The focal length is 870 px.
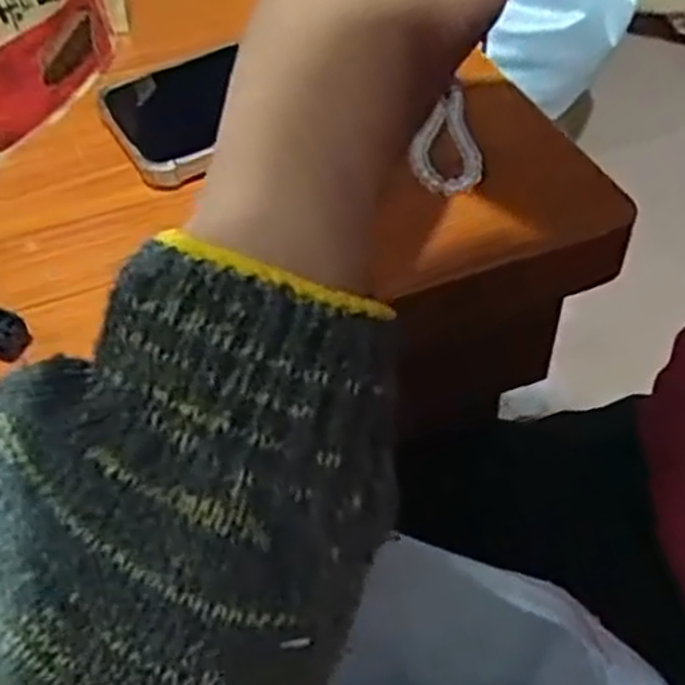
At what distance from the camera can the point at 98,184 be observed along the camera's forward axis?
407mm

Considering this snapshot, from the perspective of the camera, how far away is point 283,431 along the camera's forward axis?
157 mm

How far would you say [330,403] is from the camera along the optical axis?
0.526 feet

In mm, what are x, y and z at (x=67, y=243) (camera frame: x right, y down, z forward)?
(-119, -42, 380)

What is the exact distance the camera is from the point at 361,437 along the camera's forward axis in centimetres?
16.3

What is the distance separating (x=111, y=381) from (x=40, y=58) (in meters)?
0.309

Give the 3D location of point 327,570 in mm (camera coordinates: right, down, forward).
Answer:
(-3, 43, 158)

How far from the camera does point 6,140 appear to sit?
1.393ft

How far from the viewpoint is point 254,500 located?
153mm

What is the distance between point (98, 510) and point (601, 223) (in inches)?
10.98

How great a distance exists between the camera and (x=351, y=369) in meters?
0.163

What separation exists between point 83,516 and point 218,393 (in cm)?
3.3

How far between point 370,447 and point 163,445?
3.9 cm

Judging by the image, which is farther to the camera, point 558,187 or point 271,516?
point 558,187

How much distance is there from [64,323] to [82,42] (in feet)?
0.560

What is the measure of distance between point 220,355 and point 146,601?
0.150ft

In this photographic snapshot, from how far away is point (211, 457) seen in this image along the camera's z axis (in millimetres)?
155

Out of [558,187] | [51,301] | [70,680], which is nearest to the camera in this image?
[70,680]

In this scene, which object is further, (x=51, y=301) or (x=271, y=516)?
(x=51, y=301)

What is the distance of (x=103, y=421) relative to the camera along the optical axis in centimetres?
16.3

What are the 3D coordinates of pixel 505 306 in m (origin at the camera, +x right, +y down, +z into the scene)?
(0.071, -0.015, 0.382)

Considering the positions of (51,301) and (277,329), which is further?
(51,301)

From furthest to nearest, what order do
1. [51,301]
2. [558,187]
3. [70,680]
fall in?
[558,187] > [51,301] > [70,680]
